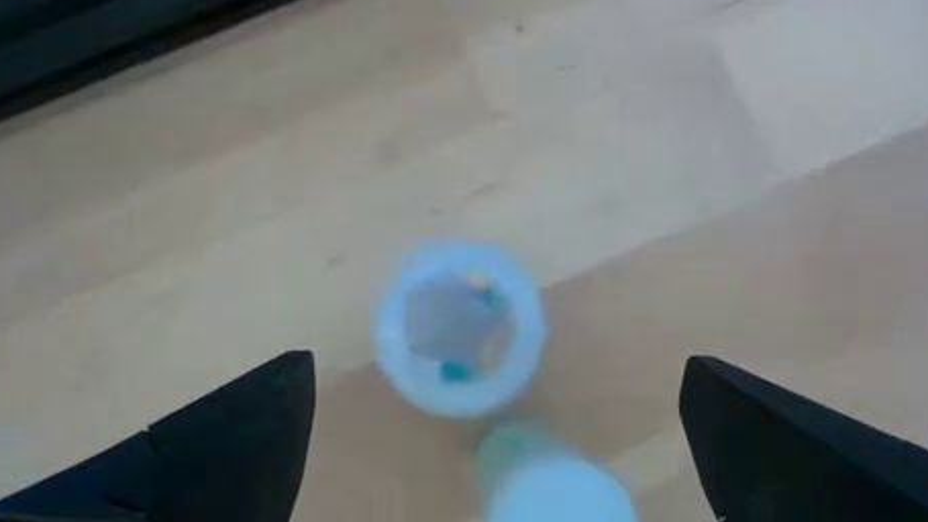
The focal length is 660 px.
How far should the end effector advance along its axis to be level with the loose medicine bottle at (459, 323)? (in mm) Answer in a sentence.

Measured along the approach axis, the fingertips are short of the loose medicine bottle at (459, 323) by 10 mm.

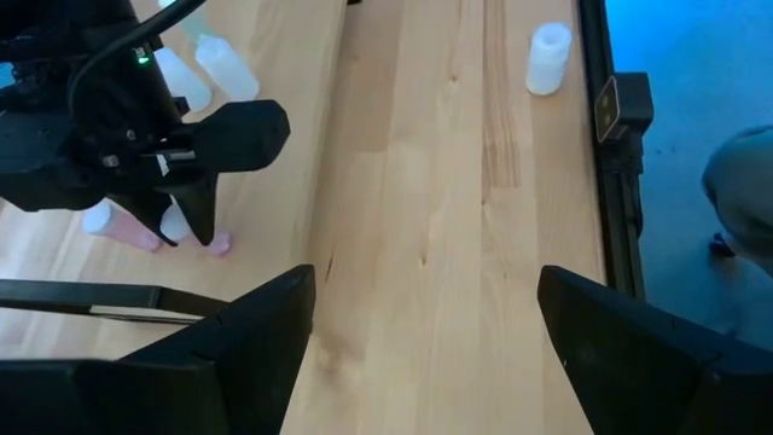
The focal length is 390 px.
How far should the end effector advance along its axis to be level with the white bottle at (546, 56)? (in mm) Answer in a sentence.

Measured along the approach axis, the fingertips are short of the white bottle at (546, 56) by 268 mm.

